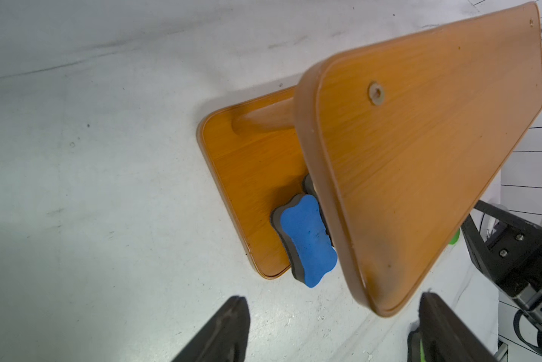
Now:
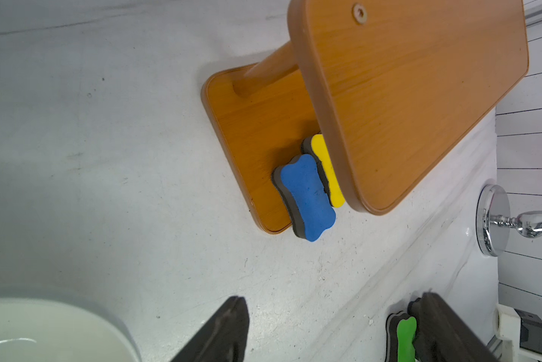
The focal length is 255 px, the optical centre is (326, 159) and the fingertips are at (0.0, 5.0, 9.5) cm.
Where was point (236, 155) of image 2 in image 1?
[233, 199]
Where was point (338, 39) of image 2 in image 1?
[351, 129]
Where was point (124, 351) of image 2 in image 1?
out of view
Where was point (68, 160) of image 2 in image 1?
[47, 218]
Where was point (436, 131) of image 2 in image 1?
[452, 200]
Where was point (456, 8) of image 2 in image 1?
[477, 58]
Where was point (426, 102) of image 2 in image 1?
[443, 172]
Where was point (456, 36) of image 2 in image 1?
[475, 88]
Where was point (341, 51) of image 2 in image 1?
[354, 142]
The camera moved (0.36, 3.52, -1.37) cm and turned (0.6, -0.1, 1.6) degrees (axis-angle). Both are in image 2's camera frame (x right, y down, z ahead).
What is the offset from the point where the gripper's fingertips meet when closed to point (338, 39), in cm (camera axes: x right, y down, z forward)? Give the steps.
In image 1: (351, 129)
Lens distortion: small
Without the rotation = (351, 129) rotated by (-0.6, 0.1, -1.6) degrees = (351, 131)
Disparity in y = 131 − 39 = 92 px
Pixels from centre = 131 − 159 = -28 px
Depth = (focal length × move down − pixels from centre × move ahead) ÷ disparity = (255 × 3.52 − (-28) × (-1.37)) ÷ 92 = (897.6 − 38.36) ÷ 92 = 859.24 ÷ 92 = 9.3 cm
Right of the camera ≈ 0.5 cm
Down from the camera ≈ -4.1 cm
Offset = (right, down, depth) − fingertips = (0.5, -4.1, 9.3) − (0.0, 5.0, 9.5) = (0.5, -9.1, -0.2) cm
Between the fingers? no
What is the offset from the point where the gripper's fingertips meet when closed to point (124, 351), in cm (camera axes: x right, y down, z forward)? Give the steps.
In image 1: out of view, so can't triangulate
Estimated depth ≈ 11.7 cm
Right of the camera ≈ -9.4 cm
Down from the camera ≈ 8.3 cm
Offset = (right, down, depth) − fingertips = (-9.4, 8.3, 11.7) − (0.0, 5.0, 9.5) = (-9.4, 3.3, 2.2) cm
Between the fingers? no
